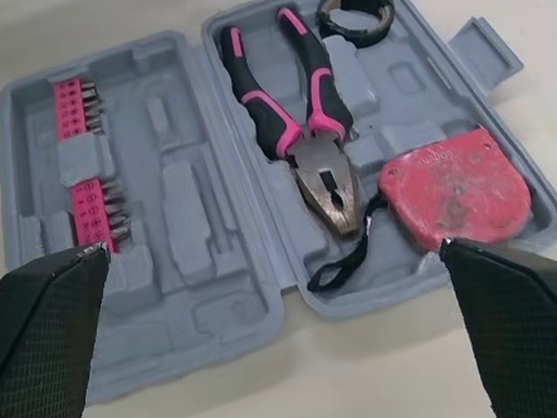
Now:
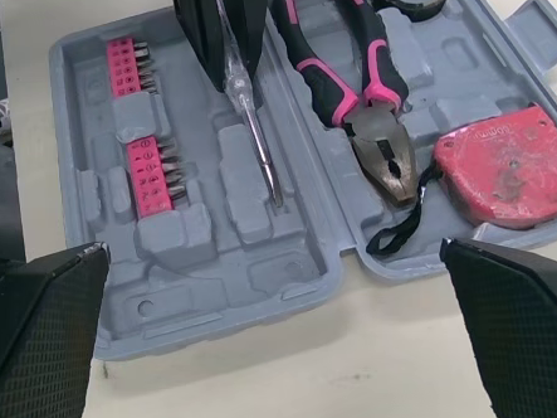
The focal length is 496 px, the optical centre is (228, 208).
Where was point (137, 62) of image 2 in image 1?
[84, 103]
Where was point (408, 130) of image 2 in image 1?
[352, 159]
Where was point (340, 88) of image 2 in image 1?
[282, 120]
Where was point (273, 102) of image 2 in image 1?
[216, 138]
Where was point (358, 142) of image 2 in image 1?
[302, 175]
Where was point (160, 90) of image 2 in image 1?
[107, 130]
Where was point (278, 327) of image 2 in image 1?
[223, 371]
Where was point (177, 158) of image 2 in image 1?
[122, 198]
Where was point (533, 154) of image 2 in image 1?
[477, 178]
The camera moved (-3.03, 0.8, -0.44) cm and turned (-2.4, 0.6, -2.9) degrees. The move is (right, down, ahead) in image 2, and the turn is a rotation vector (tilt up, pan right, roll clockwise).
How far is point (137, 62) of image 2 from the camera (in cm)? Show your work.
Match in image 1: (84, 103)
Lens distortion: small
Corrected for the turn = (84, 103) rotated by (2.4, -0.6, 2.9) degrees = (83, 73)
Shift in x = 83 - 137 = -54 px
Pixels from centre = 83 - 228 = -145 px
Depth = (focal length × move right - pixels from centre × move ahead) / shift = (496 × (-3.03) - (-145) × (-0.44)) / (-54) = (-1502.88 - 63.8) / (-54) = -1566.68 / (-54) = 29.0 cm
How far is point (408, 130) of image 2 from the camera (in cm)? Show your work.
Match in image 1: (352, 159)
Lens distortion: small
Corrected for the turn = (352, 159) rotated by (2.4, -0.6, 2.9) degrees = (350, 144)
Shift in x = 350 - 408 = -58 px
Pixels from centre = 350 - 228 = 122 px
Depth = (focal length × move right - pixels from centre × move ahead) / shift = (496 × (-3.03) - 122 × (-0.44)) / (-58) = (-1502.88 - (-53.68)) / (-58) = -1449.2 / (-58) = 25.0 cm
